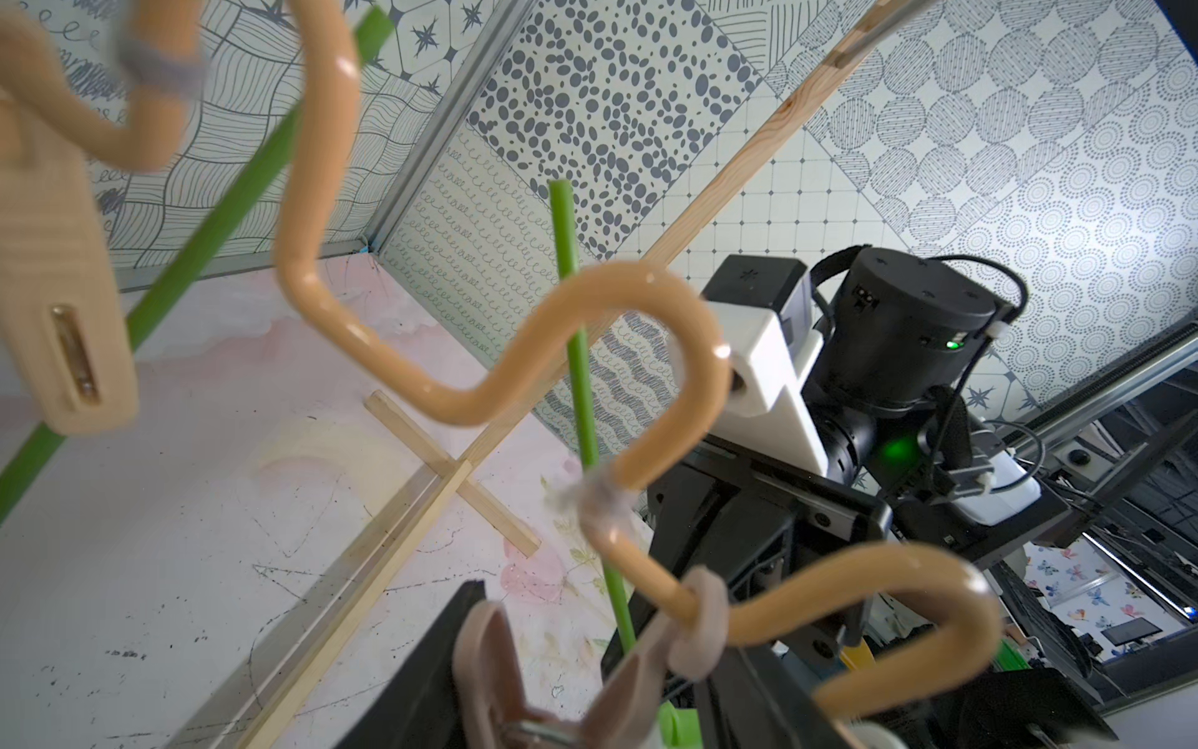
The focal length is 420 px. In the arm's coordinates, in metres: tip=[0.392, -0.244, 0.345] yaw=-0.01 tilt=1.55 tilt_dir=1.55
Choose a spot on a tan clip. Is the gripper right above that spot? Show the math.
Tan clip: at (501, 719)
Spot straight below the gripper: below the image
Error right in the image: about -0.014 m
Error up in the image: about -0.022 m (measured in the arm's xy plane; from this camera angle, the point appears above the landing spot)
Image right, in the arm's axes = (cos(yaw), sin(yaw)) = (cos(-0.01), sin(-0.01)) = (1.000, -0.010)
Image up, in the arm's axes = (-sin(yaw), cos(yaw)) = (0.010, 1.000)
Move = error right * image right + error up * image up = -0.014 * (1.000, -0.010) + (-0.022) * (0.010, 1.000) = (-0.014, -0.022) m
New position = tip + move = (0.392, -0.244) + (-0.014, -0.022) = (0.378, -0.266) m
Distance to move = sqrt((-0.014)^2 + (-0.022)^2) = 0.026 m
Lined up (within 0.02 m)? 0.026 >= 0.02, so no
